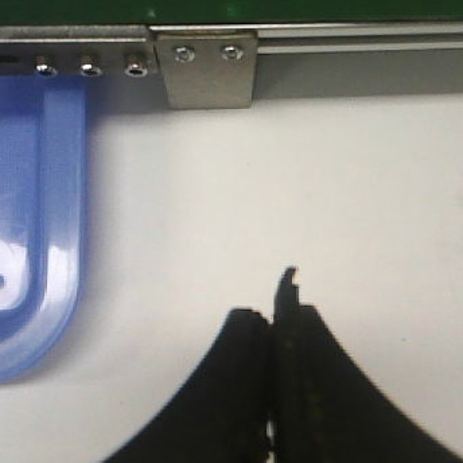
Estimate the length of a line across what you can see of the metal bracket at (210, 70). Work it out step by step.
Real size ≈ 3.4 cm
Edges: (160, 70), (255, 70)
Size in the image = 255 - 160 = 95 px
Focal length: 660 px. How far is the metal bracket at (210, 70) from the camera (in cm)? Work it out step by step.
Depth = focal length × real size / size in the image = 660 × 3.4 / 95 = 23.6 cm
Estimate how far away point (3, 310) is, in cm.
25.6
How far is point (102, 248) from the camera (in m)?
0.266
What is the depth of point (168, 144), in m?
0.277
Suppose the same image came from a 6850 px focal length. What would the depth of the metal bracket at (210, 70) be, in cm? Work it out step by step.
Depth = focal length × real size / size in the image = 6850 × 3.4 / 95 = 245.2 cm
